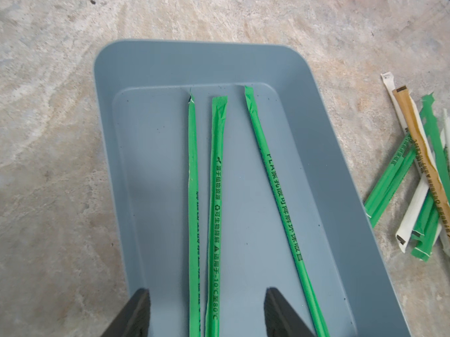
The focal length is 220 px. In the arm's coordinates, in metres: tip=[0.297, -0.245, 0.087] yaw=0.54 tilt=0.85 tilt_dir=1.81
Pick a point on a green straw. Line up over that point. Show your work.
Green straw: at (311, 298)
Going straight down, the gripper lands at: (179, 278)
Error right in the picture ~ 0.107 m
Error up in the picture ~ -0.018 m
Picture right, in the arm's axes = (cos(yaw), sin(yaw)) = (cos(0.54), sin(0.54)) = (0.858, 0.514)
Picture up, in the arm's axes = (-sin(yaw), cos(yaw)) = (-0.514, 0.858)
Move = error right * picture right + error up * picture up = 0.107 * (0.858, 0.514) + (-0.018) * (-0.514, 0.858) = (0.101, 0.040) m
New position = tip + move = (0.297, -0.245) + (0.101, 0.040) = (0.398, -0.205) m
Distance to move = sqrt(0.101**2 + 0.040**2) = 0.109 m
Already lined up (within 0.02 m)? 0.109 >= 0.02, so no
